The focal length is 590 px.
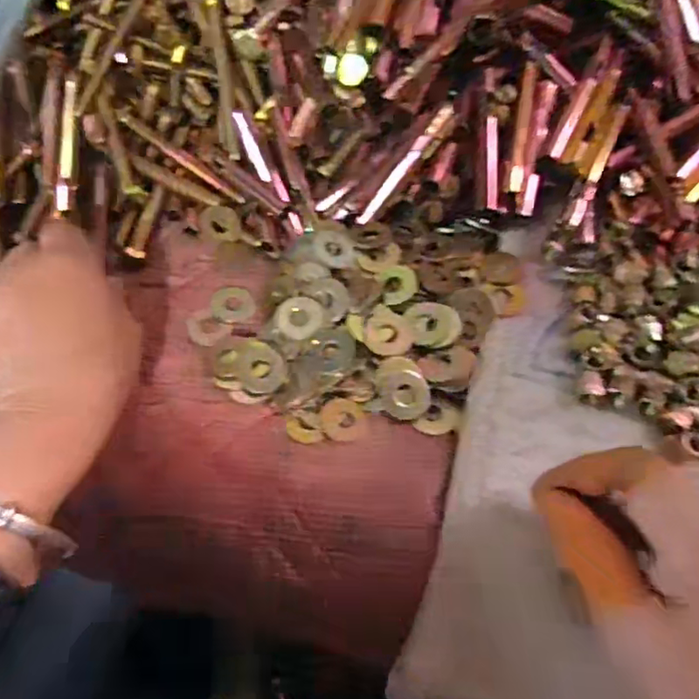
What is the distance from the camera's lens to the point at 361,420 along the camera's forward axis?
11.87 inches

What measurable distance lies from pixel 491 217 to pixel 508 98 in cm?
6.4

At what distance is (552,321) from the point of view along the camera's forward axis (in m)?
0.327

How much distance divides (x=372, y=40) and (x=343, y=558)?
0.281 metres

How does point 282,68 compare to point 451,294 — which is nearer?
point 451,294

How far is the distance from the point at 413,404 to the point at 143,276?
171 mm

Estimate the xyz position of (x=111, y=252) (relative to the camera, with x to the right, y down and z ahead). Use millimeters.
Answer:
(-141, -58, 340)

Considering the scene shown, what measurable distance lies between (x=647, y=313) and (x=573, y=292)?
0.120ft

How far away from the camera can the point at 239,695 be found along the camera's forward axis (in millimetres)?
580

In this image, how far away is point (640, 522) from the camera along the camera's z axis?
22.5 centimetres

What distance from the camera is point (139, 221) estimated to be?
1.167 feet

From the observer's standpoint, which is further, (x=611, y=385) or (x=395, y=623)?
(x=611, y=385)

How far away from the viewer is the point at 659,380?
0.300 metres

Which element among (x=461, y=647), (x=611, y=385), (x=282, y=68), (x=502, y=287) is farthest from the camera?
(x=282, y=68)

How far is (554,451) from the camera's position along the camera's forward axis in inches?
11.34

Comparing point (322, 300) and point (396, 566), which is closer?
point (396, 566)

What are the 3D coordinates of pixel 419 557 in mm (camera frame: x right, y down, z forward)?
(32, 96, 275)

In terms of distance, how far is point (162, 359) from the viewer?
0.312 metres

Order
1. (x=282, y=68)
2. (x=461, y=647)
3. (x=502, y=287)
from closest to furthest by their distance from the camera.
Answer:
(x=461, y=647) < (x=502, y=287) < (x=282, y=68)

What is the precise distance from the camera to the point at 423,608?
0.269m

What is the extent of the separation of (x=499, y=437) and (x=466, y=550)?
5.8 centimetres

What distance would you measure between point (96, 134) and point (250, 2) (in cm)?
13.0

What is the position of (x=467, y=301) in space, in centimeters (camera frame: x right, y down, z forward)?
(6.2, -2.5, 32.6)
